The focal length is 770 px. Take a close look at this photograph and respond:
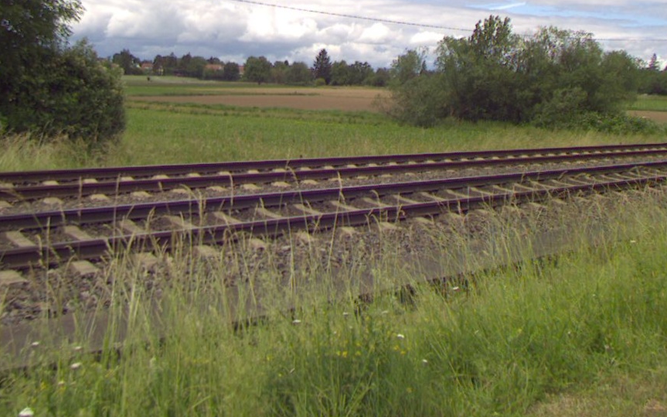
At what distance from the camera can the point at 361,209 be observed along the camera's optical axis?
9166 mm

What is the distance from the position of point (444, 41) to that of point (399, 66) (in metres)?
4.75

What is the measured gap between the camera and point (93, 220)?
27.4 ft

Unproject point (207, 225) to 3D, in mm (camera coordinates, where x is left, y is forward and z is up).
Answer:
(1432, 8687, -187)

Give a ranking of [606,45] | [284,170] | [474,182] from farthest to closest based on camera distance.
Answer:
[606,45]
[284,170]
[474,182]

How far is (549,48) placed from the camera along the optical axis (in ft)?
225

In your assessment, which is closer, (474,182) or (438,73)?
(474,182)

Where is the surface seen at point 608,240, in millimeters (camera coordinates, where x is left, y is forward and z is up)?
(-3217, 9468, -343)

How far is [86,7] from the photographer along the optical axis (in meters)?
20.3

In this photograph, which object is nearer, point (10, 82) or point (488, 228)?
point (488, 228)

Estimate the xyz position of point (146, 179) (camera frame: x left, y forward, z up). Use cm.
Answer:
(266, 1076, 38)

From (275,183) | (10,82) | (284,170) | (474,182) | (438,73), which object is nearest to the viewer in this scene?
(275,183)

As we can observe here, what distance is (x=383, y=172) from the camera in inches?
558

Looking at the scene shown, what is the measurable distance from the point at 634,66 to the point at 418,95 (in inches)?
733

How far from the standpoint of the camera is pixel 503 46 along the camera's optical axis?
66.9m

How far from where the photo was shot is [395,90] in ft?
230

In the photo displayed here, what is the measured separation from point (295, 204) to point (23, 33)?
12122 mm

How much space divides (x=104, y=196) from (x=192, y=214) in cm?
153

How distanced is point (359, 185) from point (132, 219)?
3.76 metres

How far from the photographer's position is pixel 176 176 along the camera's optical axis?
12784mm

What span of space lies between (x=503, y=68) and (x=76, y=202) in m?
60.1

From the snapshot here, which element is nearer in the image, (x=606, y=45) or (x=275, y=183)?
(x=275, y=183)

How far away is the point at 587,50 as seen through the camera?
6612 centimetres
